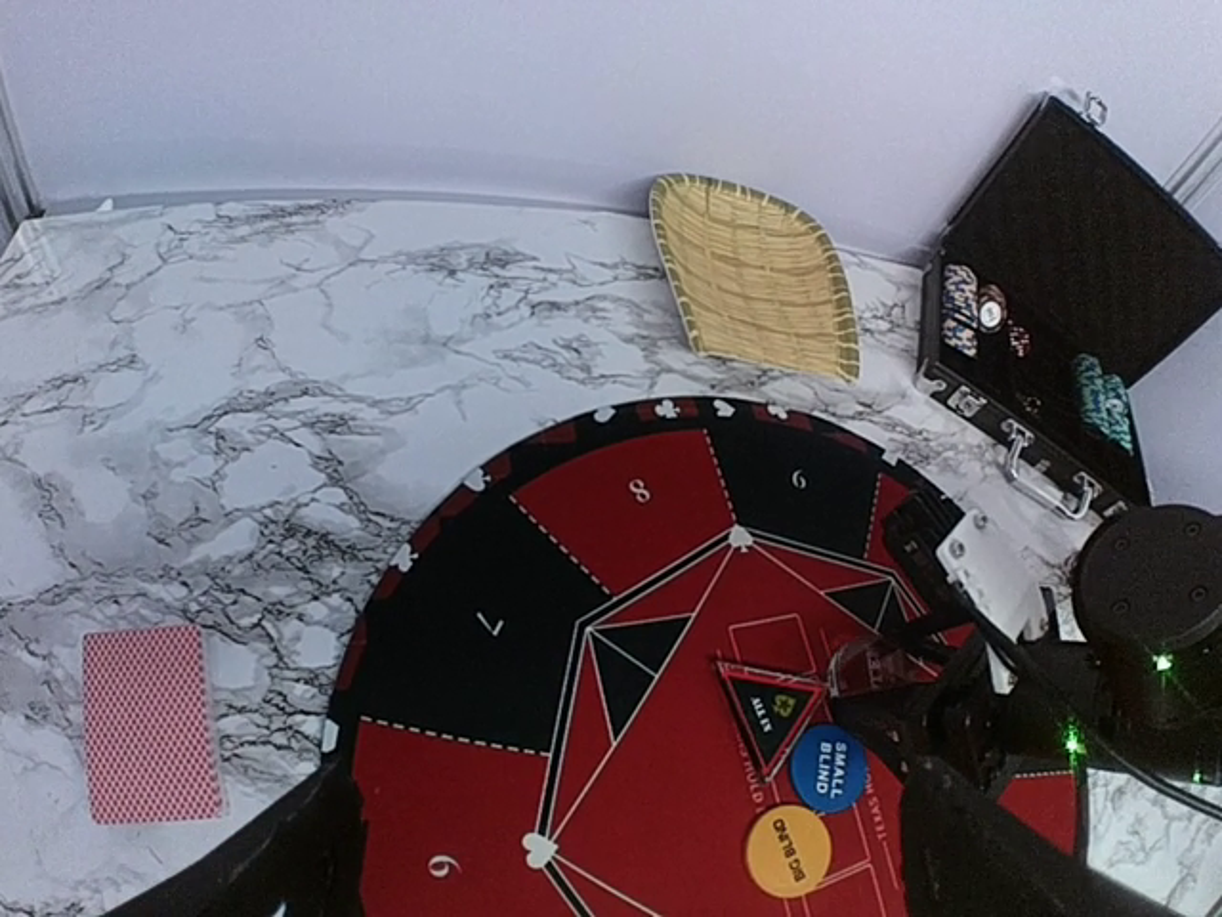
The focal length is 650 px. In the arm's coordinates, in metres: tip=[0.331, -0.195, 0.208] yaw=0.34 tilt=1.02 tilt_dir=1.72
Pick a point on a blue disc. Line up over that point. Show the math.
Blue disc: at (829, 759)
Going straight down, the gripper lands at: (498, 822)
Offset right in the image ≈ 0.172 m
Offset up in the image ≈ 0.030 m
Image right, in the arm's axes = (cos(yaw), sin(yaw)) = (cos(0.34), sin(0.34)) = (0.943, 0.333)
Image up, in the arm's axes = (-sin(yaw), cos(yaw)) = (-0.333, 0.943)
Move = offset right * image right + offset up * image up = 0.172 * (0.943, 0.333) + 0.030 * (-0.333, 0.943) = (0.152, 0.086) m
Goal = tip + move = (0.331, -0.195) + (0.152, 0.086) = (0.483, -0.109) m
Distance to move = sqrt(0.152^2 + 0.086^2) = 0.175 m
Lined up already (within 0.02 m)? 0.175 >= 0.02, so no
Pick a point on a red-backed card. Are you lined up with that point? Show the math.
Red-backed card: at (149, 740)
Going straight down, the gripper lands at: (498, 822)
Offset right in the image ≈ -0.160 m
Offset up in the image ≈ 0.011 m
Image right, in the arm's axes = (cos(yaw), sin(yaw)) = (cos(0.34), sin(0.34)) = (0.943, 0.333)
Image up, in the arm's axes = (-sin(yaw), cos(yaw)) = (-0.333, 0.943)
Move = offset right * image right + offset up * image up = -0.160 * (0.943, 0.333) + 0.011 * (-0.333, 0.943) = (-0.155, -0.043) m
Goal = tip + move = (0.331, -0.195) + (-0.155, -0.043) = (0.176, -0.238) m
Distance to move = sqrt((-0.155)^2 + (-0.043)^2) = 0.161 m
Lined up (within 0.02 m)? 0.161 >= 0.02, so no
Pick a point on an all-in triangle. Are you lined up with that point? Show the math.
All-in triangle: at (774, 705)
Going straight down, the gripper lands at: (498, 822)
Offset right in the image ≈ 0.139 m
Offset up in the image ≈ 0.061 m
Image right, in the arm's axes = (cos(yaw), sin(yaw)) = (cos(0.34), sin(0.34)) = (0.943, 0.333)
Image up, in the arm's axes = (-sin(yaw), cos(yaw)) = (-0.333, 0.943)
Move = offset right * image right + offset up * image up = 0.139 * (0.943, 0.333) + 0.061 * (-0.333, 0.943) = (0.111, 0.104) m
Goal = tip + move = (0.331, -0.195) + (0.111, 0.104) = (0.442, -0.091) m
Distance to move = sqrt(0.111^2 + 0.104^2) = 0.152 m
Lined up (within 0.02 m)? 0.152 >= 0.02, so no
